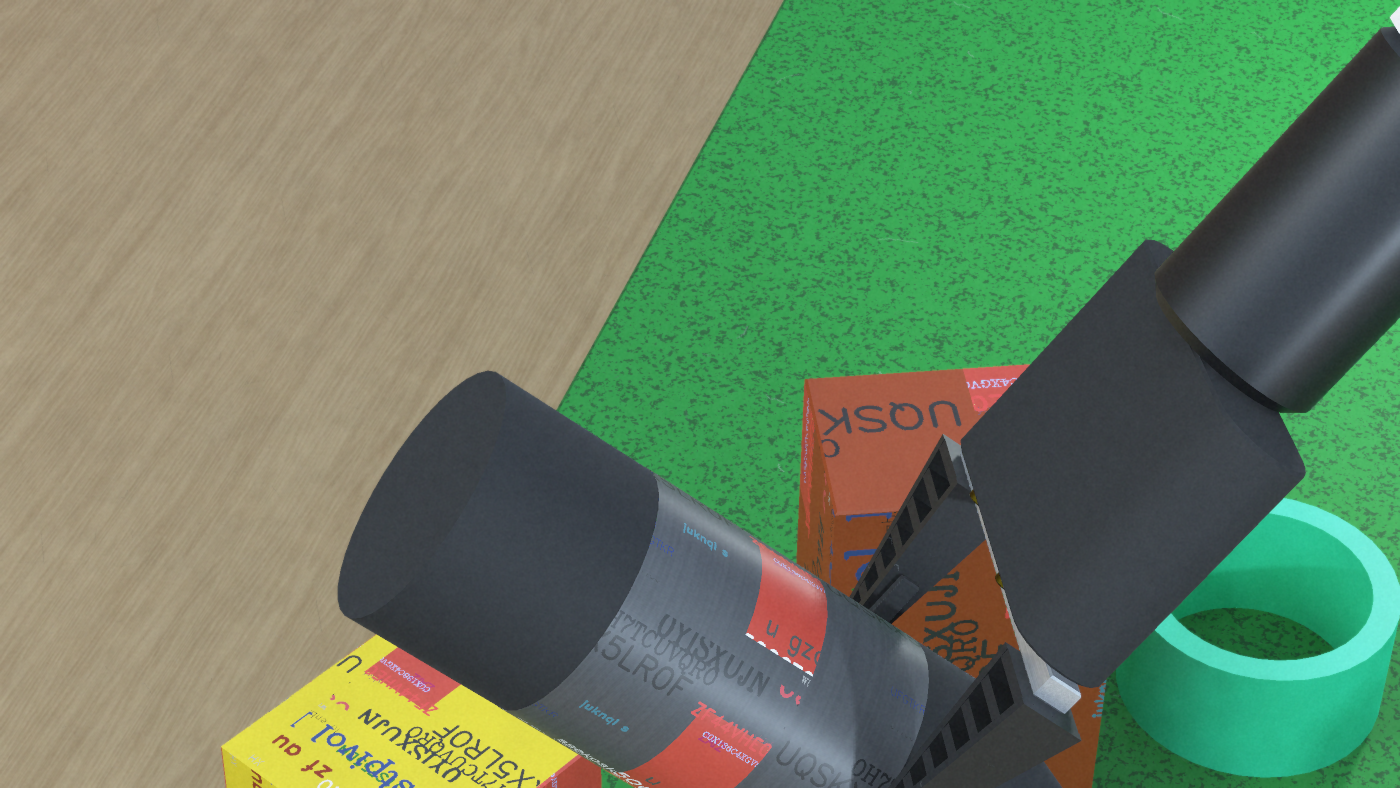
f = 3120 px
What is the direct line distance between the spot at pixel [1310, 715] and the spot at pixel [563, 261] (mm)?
~1468 mm.
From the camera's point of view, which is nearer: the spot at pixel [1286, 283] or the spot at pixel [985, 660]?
The spot at pixel [1286, 283].
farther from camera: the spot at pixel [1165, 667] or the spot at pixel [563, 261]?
The spot at pixel [563, 261].
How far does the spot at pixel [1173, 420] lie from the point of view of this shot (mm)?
~629 mm.
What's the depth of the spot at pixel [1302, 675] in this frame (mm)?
~1065 mm.
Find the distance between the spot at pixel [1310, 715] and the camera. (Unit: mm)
~1076 mm.
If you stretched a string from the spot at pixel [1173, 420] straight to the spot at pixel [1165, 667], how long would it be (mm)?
~468 mm.
